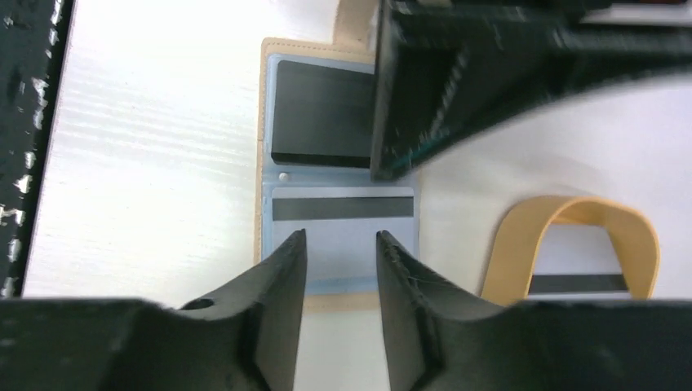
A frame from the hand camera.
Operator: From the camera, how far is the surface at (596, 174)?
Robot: about 26.7 cm
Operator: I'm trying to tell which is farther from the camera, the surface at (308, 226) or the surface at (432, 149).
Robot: the surface at (308, 226)
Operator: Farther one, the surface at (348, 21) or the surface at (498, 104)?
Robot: the surface at (348, 21)
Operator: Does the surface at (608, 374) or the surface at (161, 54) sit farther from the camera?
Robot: the surface at (161, 54)
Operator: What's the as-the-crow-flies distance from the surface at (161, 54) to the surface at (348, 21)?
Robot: about 10.3 cm
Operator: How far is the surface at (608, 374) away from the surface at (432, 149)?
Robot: about 12.7 cm
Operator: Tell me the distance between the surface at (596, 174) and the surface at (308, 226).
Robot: about 22.5 cm
